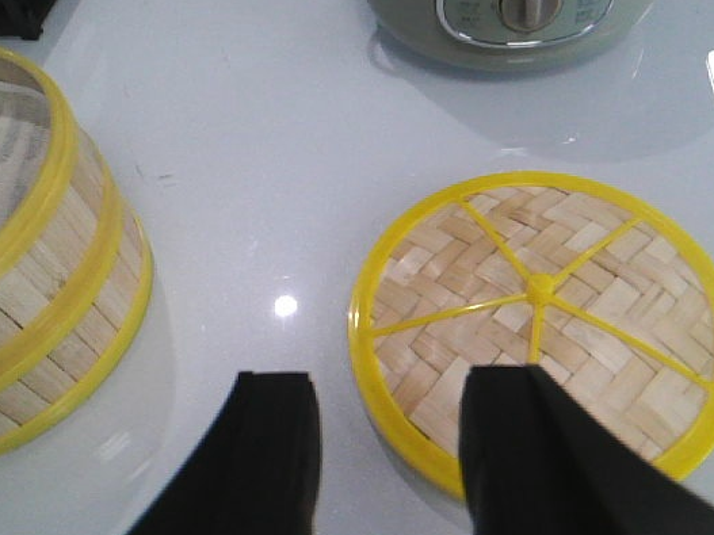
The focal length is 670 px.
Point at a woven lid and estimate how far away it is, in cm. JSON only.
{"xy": [558, 272], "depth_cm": 38.0}
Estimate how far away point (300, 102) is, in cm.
54.1
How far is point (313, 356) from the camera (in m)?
0.406
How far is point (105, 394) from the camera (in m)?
0.401
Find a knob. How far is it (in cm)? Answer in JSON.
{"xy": [531, 0], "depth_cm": 44.9}
